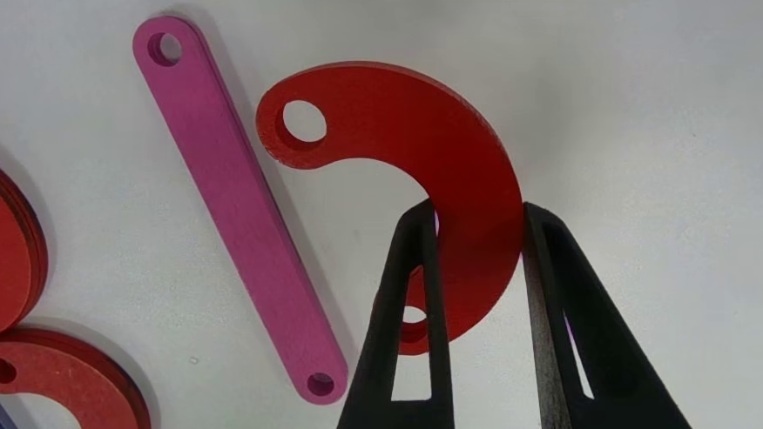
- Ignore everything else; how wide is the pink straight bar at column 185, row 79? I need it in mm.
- 20 millimeters
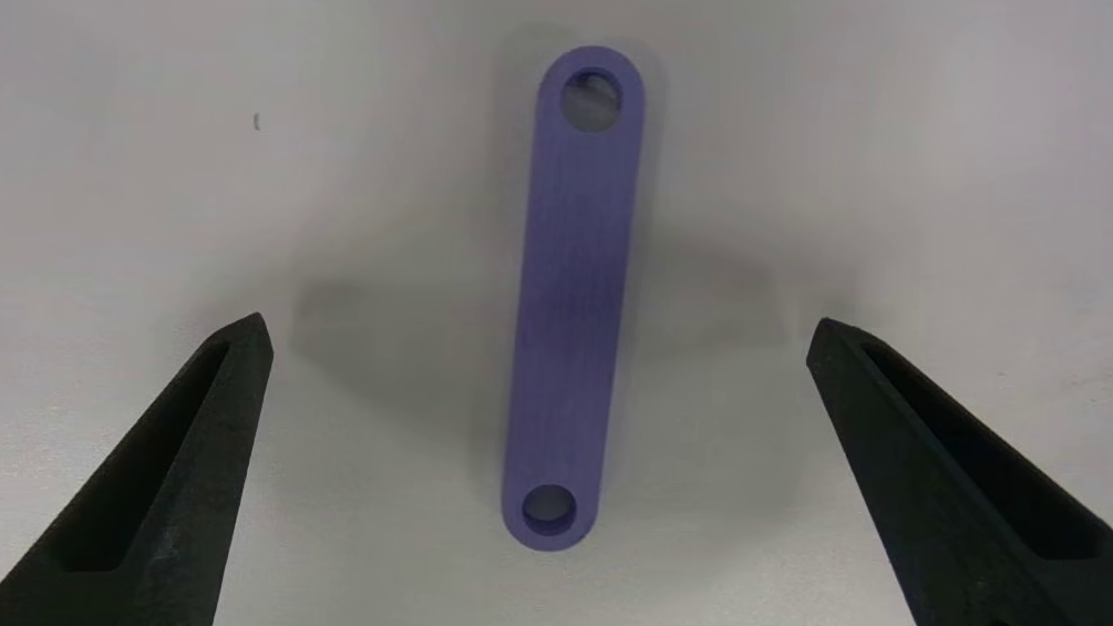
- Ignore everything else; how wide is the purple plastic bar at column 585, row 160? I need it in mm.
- 18 millimeters
